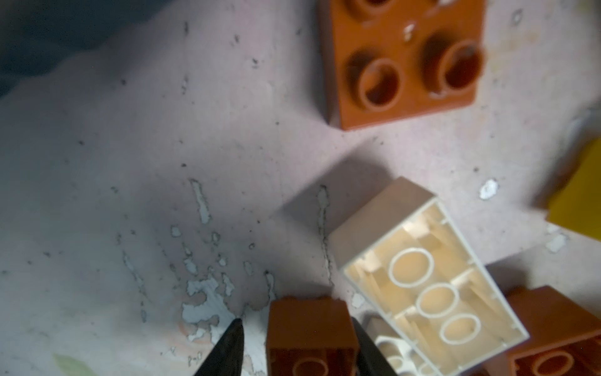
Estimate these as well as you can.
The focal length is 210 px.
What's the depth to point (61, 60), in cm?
6.0 centimeters.

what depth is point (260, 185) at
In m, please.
0.075 meters.

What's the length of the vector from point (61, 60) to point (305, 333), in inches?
4.3 inches.

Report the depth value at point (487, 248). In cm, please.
8.5 centimeters.

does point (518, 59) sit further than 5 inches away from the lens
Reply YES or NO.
NO.

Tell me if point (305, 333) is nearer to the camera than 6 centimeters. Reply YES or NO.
NO.

